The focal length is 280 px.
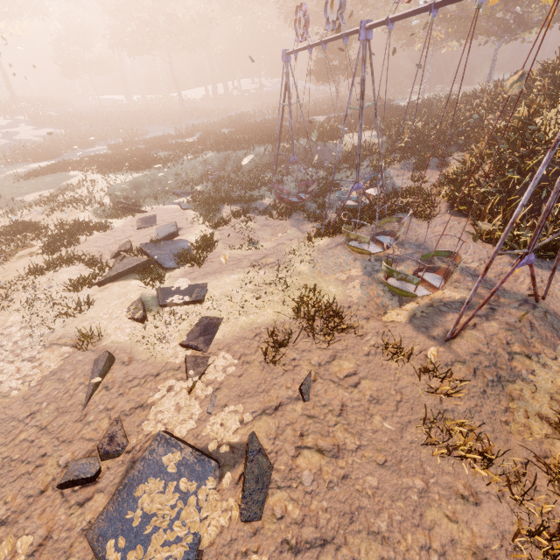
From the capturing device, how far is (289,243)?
10.6 m

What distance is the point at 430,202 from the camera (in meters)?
12.3

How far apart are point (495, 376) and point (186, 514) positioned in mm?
6206

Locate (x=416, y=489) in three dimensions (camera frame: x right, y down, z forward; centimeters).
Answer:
(202, 311, 416)

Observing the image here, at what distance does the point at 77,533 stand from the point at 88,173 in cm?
2364

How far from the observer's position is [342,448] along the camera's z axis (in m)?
4.71

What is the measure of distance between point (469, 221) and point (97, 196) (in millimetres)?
18834

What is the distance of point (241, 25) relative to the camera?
65.8 metres

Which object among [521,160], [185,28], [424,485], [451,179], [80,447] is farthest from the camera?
[185,28]

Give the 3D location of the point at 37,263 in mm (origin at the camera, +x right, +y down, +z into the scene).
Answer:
(-8699, -580, 10031)

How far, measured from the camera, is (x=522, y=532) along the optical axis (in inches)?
140

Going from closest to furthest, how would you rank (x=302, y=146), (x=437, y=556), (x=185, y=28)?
1. (x=437, y=556)
2. (x=302, y=146)
3. (x=185, y=28)

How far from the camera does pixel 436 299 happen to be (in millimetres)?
7957

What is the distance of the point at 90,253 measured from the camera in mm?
11500

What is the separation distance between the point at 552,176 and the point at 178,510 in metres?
13.6

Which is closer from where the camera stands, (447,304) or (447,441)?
(447,441)

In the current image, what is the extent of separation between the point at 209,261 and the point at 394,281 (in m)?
6.36

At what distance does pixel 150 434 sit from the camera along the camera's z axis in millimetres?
5254

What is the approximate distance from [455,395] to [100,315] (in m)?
9.14

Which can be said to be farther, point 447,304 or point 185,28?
point 185,28

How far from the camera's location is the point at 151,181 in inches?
714

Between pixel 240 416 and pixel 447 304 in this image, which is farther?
pixel 447 304

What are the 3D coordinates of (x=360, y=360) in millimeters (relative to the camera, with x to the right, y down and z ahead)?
(1769, 1750, 6121)
